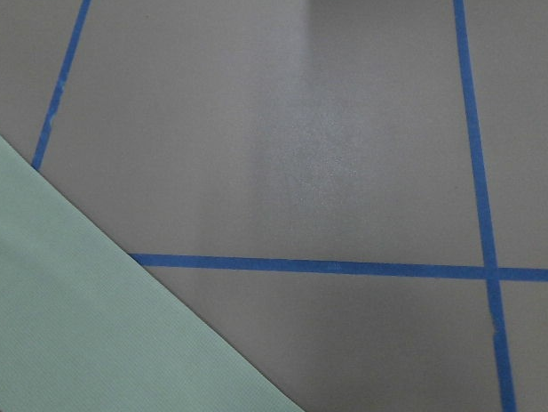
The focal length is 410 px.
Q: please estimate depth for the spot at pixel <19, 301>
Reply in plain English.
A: Roughly 343 mm.
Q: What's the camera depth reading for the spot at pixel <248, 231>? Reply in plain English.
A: Close to 347 mm.
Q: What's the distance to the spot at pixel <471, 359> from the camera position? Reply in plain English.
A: Approximately 300 mm.
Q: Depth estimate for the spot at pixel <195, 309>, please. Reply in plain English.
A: Approximately 330 mm.
